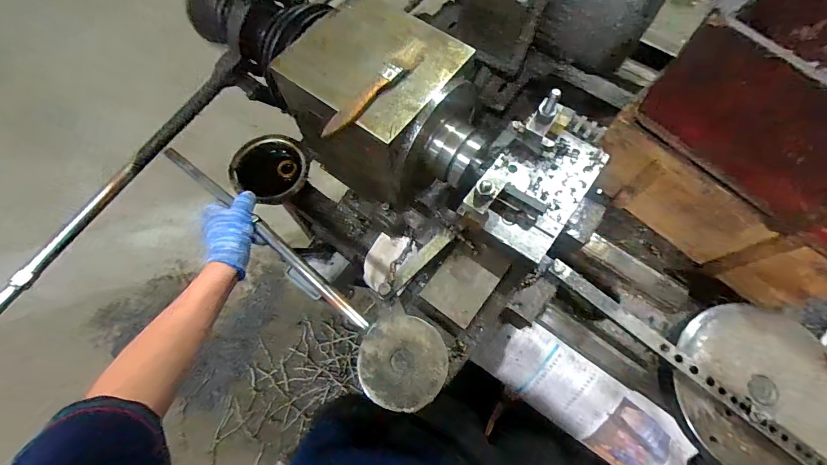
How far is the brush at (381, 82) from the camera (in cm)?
38.6
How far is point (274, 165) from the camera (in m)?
0.62
